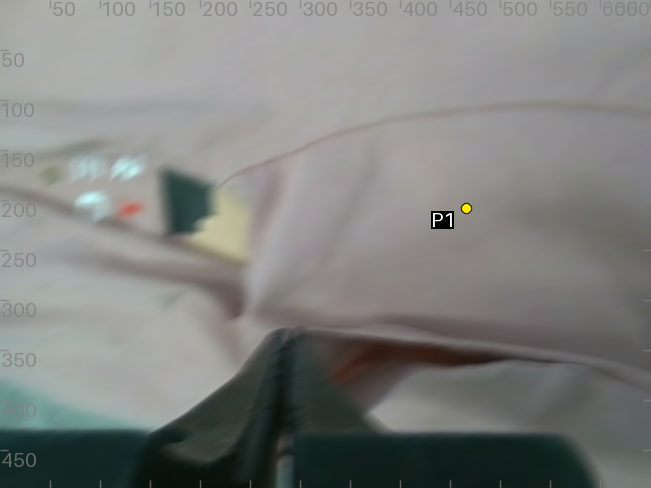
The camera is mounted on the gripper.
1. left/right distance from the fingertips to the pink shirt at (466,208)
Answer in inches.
2.3 to the right
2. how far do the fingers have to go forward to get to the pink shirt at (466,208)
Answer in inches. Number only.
1.8
